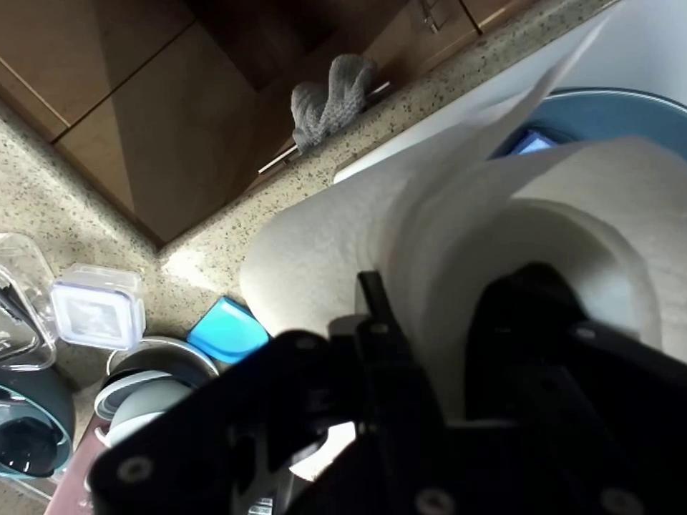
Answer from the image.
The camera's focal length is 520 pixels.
Operator: Depth to the surface at <132, 363>, please. In meters, please.
Robot: It's roughly 0.717 m from the lens.
Operator: Check if the surface at <664, 189> is closer to camera than the surface at <236, 347>.
Robot: Yes.
Operator: Find the depth of the surface at <637, 212>. In meters, please.
Robot: The camera is 0.160 m from the surface at <637, 212>.
Operator: What distance is the surface at <569, 79> from the camera at? In meters, please.
Robot: 0.513 m from the camera.
Operator: Between the surface at <104, 270> and the surface at <139, 144>, what's closest to the camera?
Robot: The surface at <104, 270> sits closer.
